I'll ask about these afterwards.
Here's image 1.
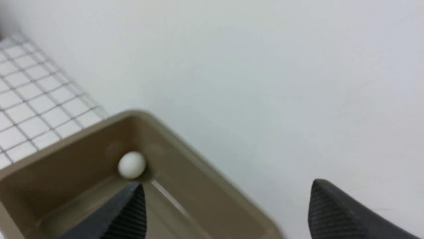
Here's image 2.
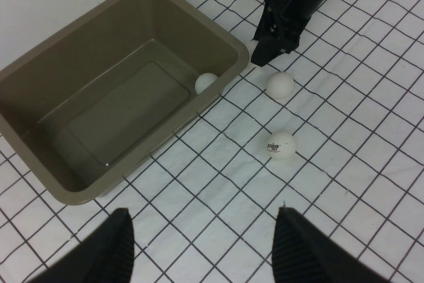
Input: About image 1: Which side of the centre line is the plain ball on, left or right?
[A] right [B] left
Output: B
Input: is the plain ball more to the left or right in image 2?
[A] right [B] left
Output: A
